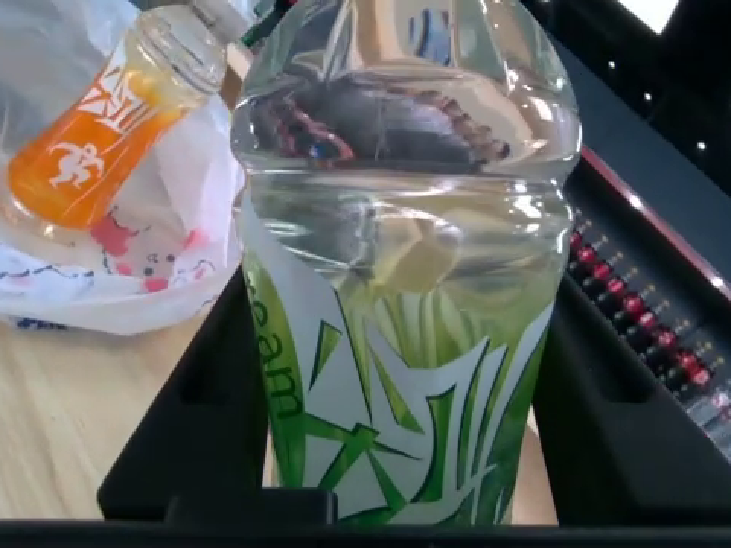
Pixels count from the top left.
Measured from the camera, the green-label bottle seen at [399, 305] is 7.6 centimeters away.
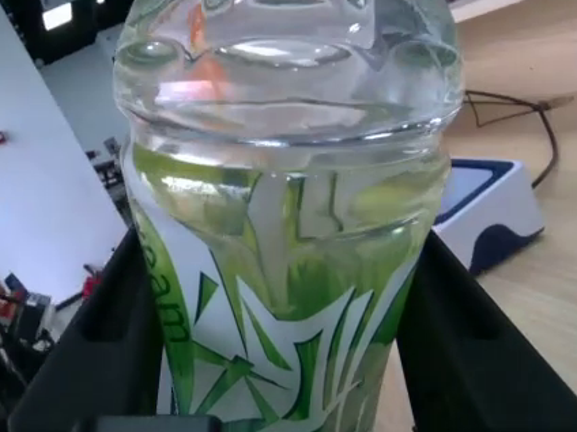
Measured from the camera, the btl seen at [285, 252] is 7.5 centimeters away.
